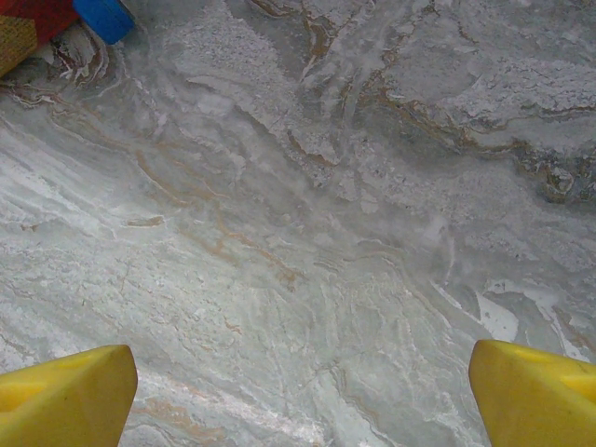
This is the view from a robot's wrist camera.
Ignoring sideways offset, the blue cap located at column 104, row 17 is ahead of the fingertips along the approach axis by 18.5 cm.
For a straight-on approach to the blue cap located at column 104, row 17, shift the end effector 12.0 cm left and 9.3 cm up.
